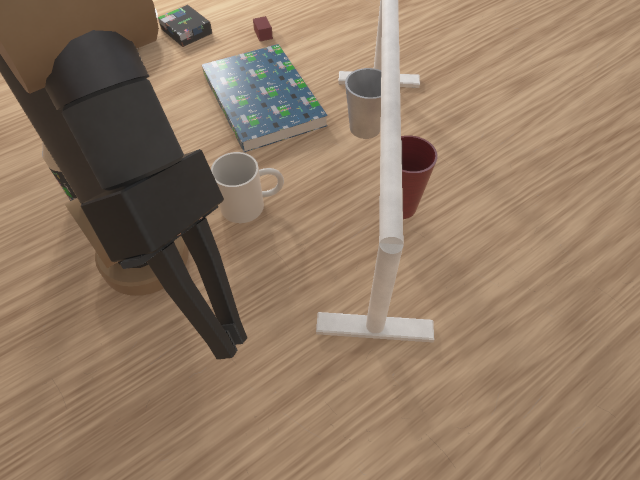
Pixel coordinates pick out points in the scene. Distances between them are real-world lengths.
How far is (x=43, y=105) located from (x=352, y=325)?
44.5cm

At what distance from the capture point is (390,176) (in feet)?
1.855

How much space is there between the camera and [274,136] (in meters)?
0.899

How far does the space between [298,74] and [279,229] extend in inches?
14.08

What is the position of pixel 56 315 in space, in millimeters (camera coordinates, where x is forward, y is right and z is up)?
(712, -373, -107)

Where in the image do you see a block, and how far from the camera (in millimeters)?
(262,28), 1066 millimeters

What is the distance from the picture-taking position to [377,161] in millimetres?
881

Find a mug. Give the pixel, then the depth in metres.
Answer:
[247, 194], 0.755 metres

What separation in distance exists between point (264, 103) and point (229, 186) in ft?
0.874

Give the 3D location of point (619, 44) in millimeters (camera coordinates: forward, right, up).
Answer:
(1076, 641, 419)

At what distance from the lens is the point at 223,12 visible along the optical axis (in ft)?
3.779

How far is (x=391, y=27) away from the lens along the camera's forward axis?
28.84 inches

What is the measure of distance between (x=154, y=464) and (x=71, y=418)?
126mm

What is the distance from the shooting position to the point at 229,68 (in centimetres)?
99.2

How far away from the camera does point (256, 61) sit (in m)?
1.004

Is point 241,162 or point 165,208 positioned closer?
point 165,208

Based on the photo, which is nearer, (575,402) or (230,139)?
(575,402)

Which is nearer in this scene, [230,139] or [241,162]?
[241,162]

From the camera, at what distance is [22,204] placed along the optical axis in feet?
2.717
